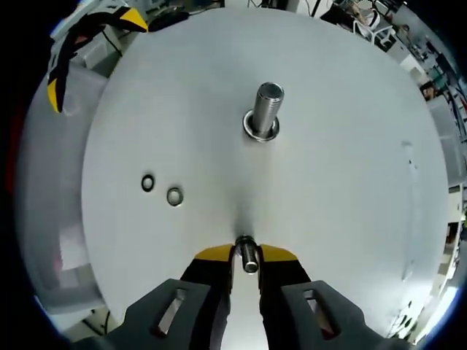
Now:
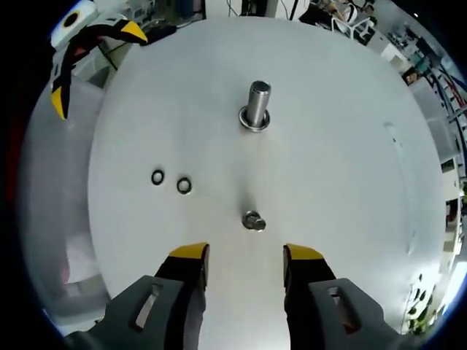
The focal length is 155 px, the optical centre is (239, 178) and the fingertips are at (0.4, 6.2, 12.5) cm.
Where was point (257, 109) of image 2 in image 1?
[266, 116]
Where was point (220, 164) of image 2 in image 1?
[216, 176]
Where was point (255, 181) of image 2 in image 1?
[253, 199]
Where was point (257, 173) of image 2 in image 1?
[257, 190]
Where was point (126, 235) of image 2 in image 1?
[116, 239]
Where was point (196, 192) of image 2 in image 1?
[187, 204]
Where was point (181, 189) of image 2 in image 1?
[171, 200]
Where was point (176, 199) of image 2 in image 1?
[166, 210]
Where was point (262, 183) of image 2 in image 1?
[261, 202]
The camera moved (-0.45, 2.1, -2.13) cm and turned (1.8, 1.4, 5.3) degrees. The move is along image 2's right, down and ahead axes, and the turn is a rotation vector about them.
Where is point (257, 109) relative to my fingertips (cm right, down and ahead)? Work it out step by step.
In image 1: (266, 116)
Lens distortion: too large to triangulate
Depth ~ 14.4 cm
Right of the camera ~ 1.8 cm
Down from the camera ~ -6.9 cm
From the fingertips = (right, down, depth) - fingertips = (1.8, -6.9, 14.4) - (0.4, 6.2, 12.5) = (1.4, -13.1, 1.9) cm
If I closed now, would that point be between the fingertips? no
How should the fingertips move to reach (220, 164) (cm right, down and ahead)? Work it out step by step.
In image 1: (216, 176)
Lens distortion: small
Without the rotation = (216, 176) rotated by (-1.8, -1.4, -5.3) degrees = (212, 183)
Shift in y = 183 - 164 = 19 px
Pixels from centre = 183 - 178 = 5 px
Depth = (focal length * move down - pixels from centre * move ahead) / shift = (155 * 2.1 - 5 * (-2.13)) / 19 = (325.5 - (-10.65)) / 19 = 336.15 / 19 = 17.7 cm
Right of the camera = (x - centre x) * depth / focal length = (220 - 239) * 17.7 / 155 = -2.2 cm
Down from the camera = (y - centre y) * depth / focal length = (164 - 178) * 17.7 / 155 = -1.6 cm
From the fingertips = (right, down, depth) - fingertips = (-2.2, -1.6, 17.7) - (0.4, 6.2, 12.5) = (-2.6, -7.8, 5.2) cm
If I closed now, would that point be between the fingertips? no
